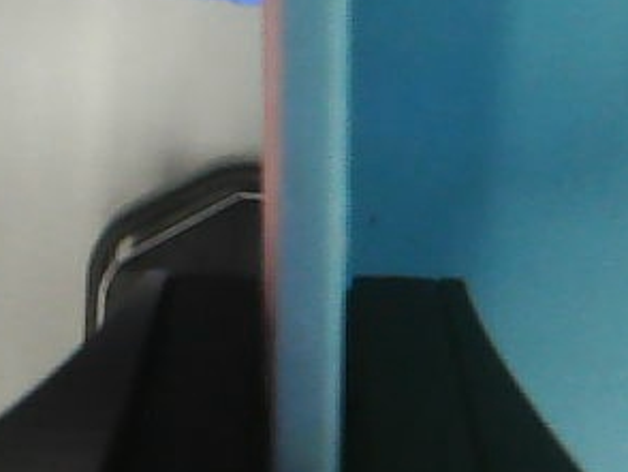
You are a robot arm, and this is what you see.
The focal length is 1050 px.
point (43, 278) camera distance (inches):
39.8
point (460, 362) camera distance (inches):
3.9
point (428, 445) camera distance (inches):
3.4
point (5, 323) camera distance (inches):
39.3
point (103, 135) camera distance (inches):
38.0
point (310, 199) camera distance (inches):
3.6
